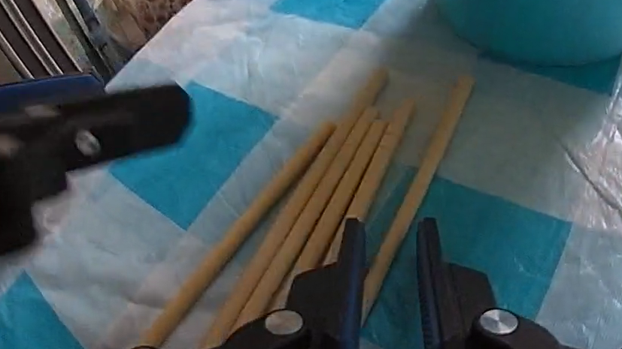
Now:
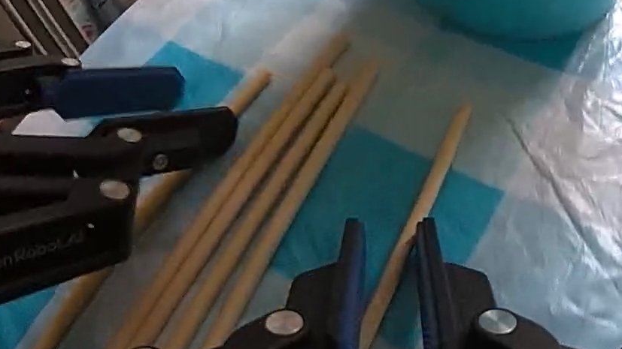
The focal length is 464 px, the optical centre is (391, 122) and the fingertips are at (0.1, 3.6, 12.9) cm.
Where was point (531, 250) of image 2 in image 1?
[607, 281]
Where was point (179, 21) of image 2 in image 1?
[200, 61]
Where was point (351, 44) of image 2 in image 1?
[390, 80]
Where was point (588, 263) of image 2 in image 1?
out of view
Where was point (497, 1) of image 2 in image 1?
[541, 28]
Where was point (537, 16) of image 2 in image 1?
[581, 40]
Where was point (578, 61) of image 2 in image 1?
out of view
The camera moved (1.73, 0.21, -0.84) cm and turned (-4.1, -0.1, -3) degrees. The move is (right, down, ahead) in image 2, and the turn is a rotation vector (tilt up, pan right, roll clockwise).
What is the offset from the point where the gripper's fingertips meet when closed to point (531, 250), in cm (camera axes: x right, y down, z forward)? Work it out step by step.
Same point in image 1: (607, 281)
Lens distortion: too large to triangulate
Estimated depth ≈ 12.2 cm
Right of the camera ≈ 3.9 cm
Down from the camera ≈ 3.6 cm
Offset = (right, down, depth) − fingertips = (3.9, 3.6, 12.2) − (0.1, 3.6, 12.9) = (3.8, 0.0, -0.7) cm
Between the fingers? maybe
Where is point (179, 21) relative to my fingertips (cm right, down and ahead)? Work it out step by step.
Same point in image 1: (200, 61)
Lens distortion: too large to triangulate
Estimated depth ≈ 20.8 cm
Right of the camera ≈ -10.5 cm
Down from the camera ≈ -5.0 cm
Offset = (right, down, depth) − fingertips = (-10.5, -5.0, 20.8) − (0.1, 3.6, 12.9) = (-10.6, -8.6, 7.9) cm
Between the fingers? no
